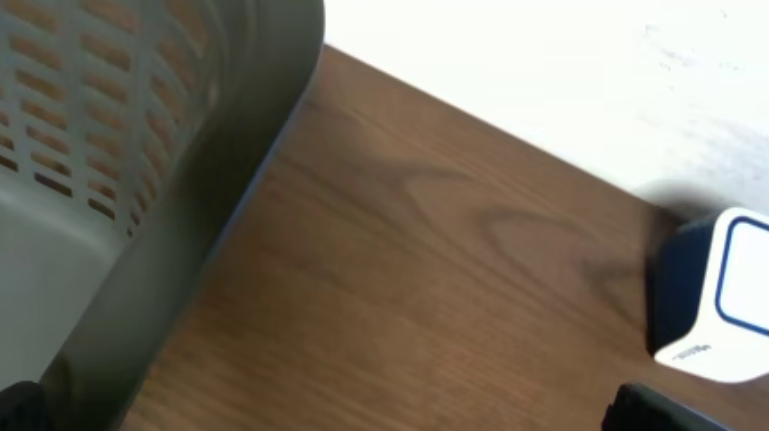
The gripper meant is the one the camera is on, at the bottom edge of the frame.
Question: whats the distance to the grey basket at [33, 52] from the gripper fingers
(Unit: mm) Digits only.
Answer: 236

